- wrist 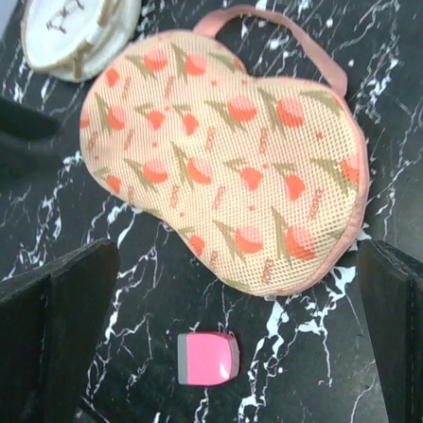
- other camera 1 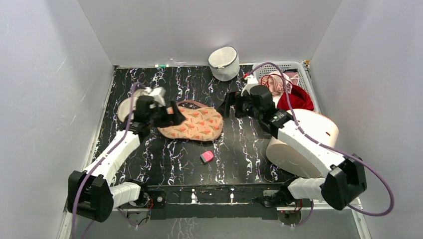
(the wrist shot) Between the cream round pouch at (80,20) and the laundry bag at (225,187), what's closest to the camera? the laundry bag
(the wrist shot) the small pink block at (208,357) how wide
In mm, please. 56 millimeters
